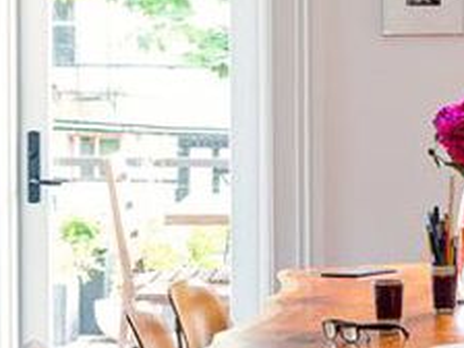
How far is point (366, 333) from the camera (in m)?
3.69
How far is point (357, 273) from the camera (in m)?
4.87
